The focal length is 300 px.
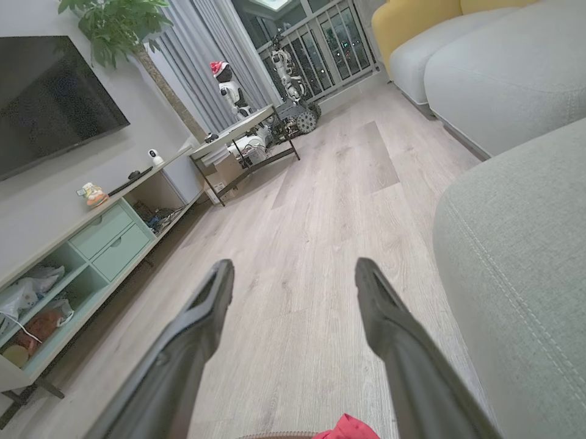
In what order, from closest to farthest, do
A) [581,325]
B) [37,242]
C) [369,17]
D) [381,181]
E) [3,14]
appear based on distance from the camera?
1. [581,325]
2. [381,181]
3. [37,242]
4. [3,14]
5. [369,17]

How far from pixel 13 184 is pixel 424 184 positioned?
2.12 m

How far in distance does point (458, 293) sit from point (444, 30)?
2.02 metres

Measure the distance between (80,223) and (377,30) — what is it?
2.54 meters

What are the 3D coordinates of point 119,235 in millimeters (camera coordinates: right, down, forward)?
(-986, 89, 1723)

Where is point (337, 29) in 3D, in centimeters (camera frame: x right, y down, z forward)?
(50.2, -214.7, 341.4)

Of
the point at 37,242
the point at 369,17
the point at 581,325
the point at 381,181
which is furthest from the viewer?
the point at 369,17

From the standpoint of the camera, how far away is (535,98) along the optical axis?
608 millimetres

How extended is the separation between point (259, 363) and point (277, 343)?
0.07 metres

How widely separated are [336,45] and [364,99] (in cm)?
89.0

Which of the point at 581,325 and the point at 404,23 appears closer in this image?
the point at 581,325

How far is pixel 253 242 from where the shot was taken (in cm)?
156.5

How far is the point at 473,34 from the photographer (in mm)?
1258

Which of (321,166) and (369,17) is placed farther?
(369,17)

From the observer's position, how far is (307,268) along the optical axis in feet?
3.69

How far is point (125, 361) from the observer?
123.9cm

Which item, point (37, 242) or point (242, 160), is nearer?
point (37, 242)

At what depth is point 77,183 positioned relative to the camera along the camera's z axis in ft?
6.50

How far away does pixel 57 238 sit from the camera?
1466 mm

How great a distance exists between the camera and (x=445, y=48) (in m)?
1.36

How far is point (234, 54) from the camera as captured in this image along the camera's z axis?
3498 millimetres

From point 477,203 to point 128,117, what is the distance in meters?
2.85

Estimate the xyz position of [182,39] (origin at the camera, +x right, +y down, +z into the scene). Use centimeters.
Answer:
(-122.8, -200.8, 336.4)
